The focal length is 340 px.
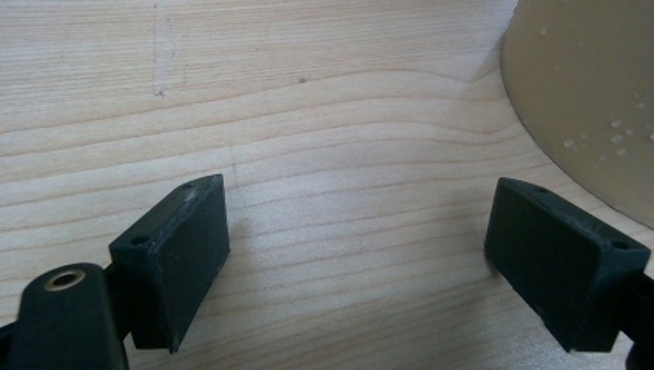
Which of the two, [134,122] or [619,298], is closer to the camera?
[619,298]

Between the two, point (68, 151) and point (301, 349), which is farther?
point (68, 151)

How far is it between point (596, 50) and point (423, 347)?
0.308ft

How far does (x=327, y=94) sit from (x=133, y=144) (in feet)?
0.240

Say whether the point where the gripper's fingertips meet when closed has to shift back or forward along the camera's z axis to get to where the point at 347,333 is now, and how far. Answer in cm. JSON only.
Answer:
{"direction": "back", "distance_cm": 2.1}

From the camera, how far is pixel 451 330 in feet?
0.303

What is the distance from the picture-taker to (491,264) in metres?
0.101

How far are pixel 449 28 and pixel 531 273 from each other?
0.377ft

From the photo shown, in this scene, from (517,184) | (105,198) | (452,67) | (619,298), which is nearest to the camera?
(619,298)

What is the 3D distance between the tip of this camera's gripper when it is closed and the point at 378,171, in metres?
0.015

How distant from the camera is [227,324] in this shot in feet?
0.305

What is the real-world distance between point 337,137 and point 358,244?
40mm

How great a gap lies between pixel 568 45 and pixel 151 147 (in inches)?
5.45

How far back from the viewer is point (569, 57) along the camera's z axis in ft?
0.325

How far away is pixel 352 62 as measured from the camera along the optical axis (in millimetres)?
138

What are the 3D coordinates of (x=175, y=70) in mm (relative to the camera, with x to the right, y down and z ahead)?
(-62, -47, 135)

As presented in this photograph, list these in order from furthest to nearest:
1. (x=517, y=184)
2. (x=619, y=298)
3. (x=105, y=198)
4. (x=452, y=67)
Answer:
(x=452, y=67) > (x=105, y=198) > (x=517, y=184) > (x=619, y=298)

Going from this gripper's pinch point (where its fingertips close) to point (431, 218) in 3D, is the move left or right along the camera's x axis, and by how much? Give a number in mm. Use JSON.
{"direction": "right", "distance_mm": 24}

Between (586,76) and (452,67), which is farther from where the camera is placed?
(452,67)

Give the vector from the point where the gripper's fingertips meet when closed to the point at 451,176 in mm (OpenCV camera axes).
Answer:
(33, -10, 0)

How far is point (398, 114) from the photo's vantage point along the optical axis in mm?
126

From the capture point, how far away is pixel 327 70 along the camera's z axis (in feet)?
0.445

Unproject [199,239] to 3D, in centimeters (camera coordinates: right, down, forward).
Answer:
(-2.9, 1.2, 7.6)

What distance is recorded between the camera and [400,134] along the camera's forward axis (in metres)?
0.122

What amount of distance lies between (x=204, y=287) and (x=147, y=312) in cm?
1.6

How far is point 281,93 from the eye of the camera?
130mm

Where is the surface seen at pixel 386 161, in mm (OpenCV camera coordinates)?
(21, -8, 117)
